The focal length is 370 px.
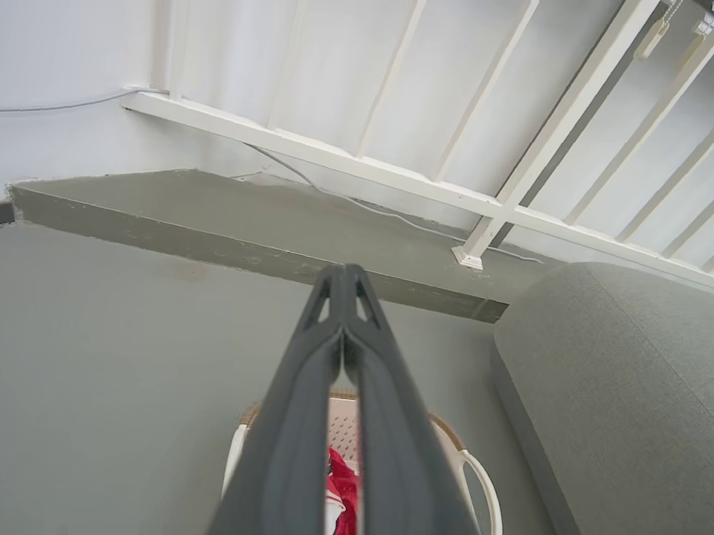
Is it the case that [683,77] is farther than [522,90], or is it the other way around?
[522,90]

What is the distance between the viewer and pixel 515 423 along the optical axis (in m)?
0.642

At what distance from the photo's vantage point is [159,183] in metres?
0.747

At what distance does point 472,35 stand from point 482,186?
0.420 meters

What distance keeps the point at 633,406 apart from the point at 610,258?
2.670 ft

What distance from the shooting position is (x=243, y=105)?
0.837 m

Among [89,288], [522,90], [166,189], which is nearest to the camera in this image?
[89,288]

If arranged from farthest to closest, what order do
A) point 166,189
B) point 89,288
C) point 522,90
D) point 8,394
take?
point 522,90 → point 166,189 → point 89,288 → point 8,394

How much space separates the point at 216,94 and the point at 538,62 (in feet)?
2.577

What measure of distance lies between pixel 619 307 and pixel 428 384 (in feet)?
1.086

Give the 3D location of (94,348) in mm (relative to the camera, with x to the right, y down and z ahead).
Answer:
(-385, 121, 504)

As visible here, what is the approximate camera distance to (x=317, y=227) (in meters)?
0.844

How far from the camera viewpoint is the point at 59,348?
1.581ft

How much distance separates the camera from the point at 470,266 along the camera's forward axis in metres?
0.973

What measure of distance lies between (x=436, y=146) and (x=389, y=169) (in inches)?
12.22

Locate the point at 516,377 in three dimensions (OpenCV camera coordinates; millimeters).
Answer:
(268, 186, 636)

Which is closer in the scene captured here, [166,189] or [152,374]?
[152,374]

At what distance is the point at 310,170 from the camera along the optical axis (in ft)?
3.185

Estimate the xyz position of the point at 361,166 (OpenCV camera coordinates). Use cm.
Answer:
(1.0, -21.6, 76.9)

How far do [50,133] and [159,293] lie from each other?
0.334 metres

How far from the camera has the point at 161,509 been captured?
1.307ft

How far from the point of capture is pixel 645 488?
42.0 cm

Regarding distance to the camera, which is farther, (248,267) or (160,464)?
(248,267)
